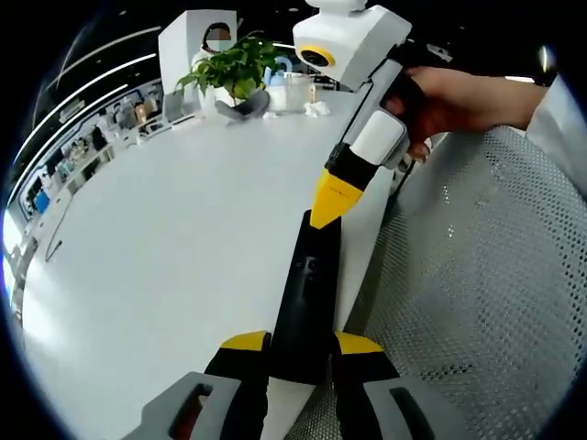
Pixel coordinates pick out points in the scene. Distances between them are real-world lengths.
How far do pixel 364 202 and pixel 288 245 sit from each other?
0.107 meters

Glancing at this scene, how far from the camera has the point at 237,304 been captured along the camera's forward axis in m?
0.139

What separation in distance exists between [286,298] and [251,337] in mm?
41

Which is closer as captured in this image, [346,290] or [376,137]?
[376,137]

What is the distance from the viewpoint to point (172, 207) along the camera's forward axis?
0.732 ft

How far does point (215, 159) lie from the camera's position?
0.311m

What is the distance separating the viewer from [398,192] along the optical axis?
8.71 inches

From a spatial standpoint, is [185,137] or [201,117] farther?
[201,117]

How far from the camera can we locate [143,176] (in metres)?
0.311

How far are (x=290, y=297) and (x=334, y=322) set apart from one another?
0.037 meters

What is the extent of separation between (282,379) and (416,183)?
0.230 metres

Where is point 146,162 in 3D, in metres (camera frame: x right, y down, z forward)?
(-0.430, -0.202, 0.368)

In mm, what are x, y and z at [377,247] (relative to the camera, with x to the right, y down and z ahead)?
(73, 11, 182)

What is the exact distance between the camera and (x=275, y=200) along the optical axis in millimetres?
222

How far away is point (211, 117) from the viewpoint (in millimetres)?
618

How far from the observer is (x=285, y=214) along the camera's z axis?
0.206 m

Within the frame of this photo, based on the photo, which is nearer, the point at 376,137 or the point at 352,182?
the point at 376,137

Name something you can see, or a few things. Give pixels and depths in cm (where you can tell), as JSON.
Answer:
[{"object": "long black remote", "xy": [307, 275], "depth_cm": 13.6}, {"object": "potted plant", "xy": [234, 69]}]
